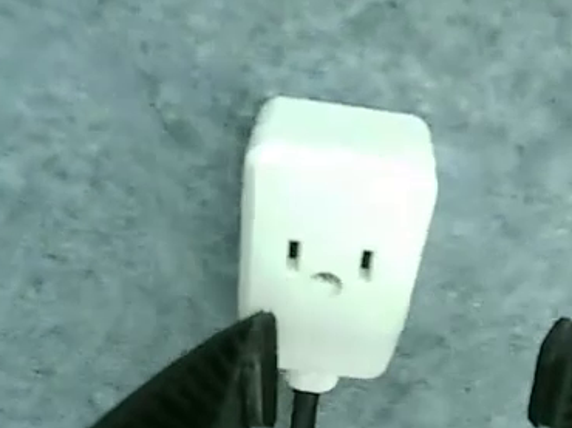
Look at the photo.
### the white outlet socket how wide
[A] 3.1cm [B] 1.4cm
[A]

